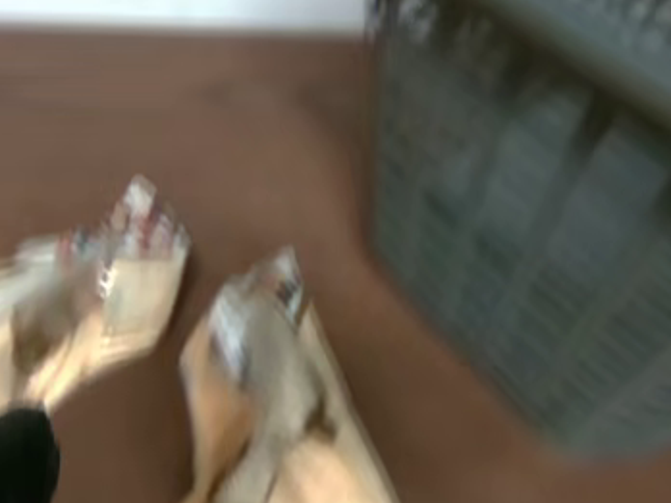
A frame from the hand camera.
Q1. Which is closer: the spot at column 436, row 432, the spot at column 332, row 278?
A1. The spot at column 436, row 432

Q2. Which is closer: the spot at column 452, row 95, the spot at column 405, row 318?
A2. The spot at column 452, row 95

Q3. Which is closer: the spot at column 355, row 488, the spot at column 405, row 342?
A3. The spot at column 355, row 488

Q4. what is distance of the spot at column 407, row 372 to the camera
A4. ~16.1 inches

Q5. What distance separates the spot at column 436, row 432 from the spot at column 332, row 278?
A5. ~5.0 inches

